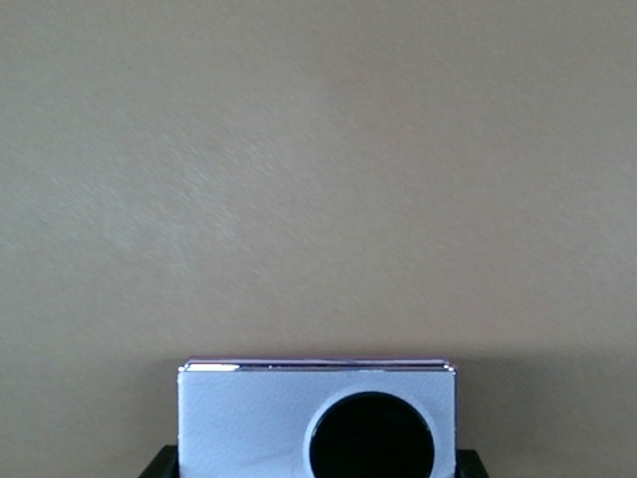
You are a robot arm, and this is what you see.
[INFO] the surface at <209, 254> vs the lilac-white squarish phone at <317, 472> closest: The lilac-white squarish phone at <317, 472>
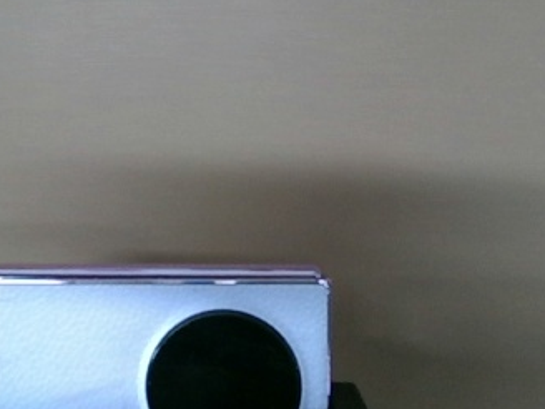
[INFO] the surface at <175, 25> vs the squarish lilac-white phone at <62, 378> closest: The squarish lilac-white phone at <62, 378>
